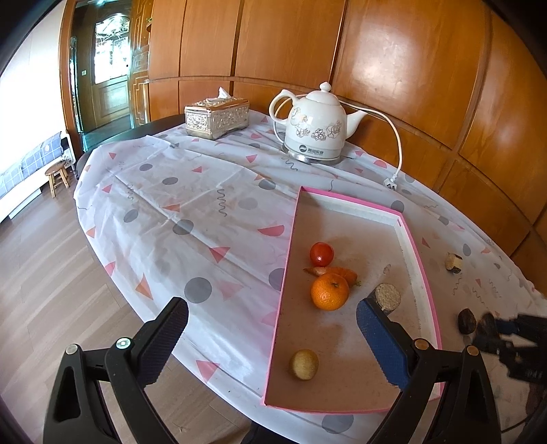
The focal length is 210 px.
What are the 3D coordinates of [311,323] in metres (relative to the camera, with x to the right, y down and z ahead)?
(0.041, 0.087, 0.200)

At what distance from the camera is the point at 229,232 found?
278mm

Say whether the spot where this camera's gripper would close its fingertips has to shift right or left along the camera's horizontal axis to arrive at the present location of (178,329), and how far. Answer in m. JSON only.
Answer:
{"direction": "left", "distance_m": 0.046}

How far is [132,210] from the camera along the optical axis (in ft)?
0.94

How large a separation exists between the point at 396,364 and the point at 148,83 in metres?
1.54

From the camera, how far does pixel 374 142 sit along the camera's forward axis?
492 millimetres

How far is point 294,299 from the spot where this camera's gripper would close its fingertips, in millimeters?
96

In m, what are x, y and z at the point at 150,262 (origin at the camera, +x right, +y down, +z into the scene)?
(-0.151, 0.031, 0.231)

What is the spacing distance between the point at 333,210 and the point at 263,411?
305 mm

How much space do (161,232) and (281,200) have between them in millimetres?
195

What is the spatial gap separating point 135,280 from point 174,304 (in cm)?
18.4

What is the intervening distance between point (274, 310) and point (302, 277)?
5.3cm

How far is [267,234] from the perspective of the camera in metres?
0.28

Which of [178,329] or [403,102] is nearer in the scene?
[178,329]

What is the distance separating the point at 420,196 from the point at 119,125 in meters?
4.01

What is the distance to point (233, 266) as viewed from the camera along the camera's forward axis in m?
0.24

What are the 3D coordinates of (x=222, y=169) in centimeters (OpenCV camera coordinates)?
(-9.8, -13.6, 39.7)

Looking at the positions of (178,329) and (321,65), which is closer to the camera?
(178,329)

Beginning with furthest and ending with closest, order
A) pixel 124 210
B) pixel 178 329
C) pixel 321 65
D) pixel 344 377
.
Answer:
pixel 321 65 > pixel 124 210 > pixel 344 377 > pixel 178 329

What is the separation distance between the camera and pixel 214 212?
0.996 ft

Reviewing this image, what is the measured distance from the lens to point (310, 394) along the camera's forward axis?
148 mm

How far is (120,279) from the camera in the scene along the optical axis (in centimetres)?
22.6

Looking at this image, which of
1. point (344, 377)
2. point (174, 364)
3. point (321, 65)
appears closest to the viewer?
point (344, 377)

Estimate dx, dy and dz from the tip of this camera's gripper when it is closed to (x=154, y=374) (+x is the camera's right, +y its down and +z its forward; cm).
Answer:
(-4.7, 2.0, -6.9)

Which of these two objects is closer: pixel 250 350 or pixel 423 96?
pixel 250 350

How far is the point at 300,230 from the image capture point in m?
0.29

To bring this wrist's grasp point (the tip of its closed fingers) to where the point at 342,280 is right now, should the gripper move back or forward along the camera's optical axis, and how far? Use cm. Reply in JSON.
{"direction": "forward", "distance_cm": 7.0}
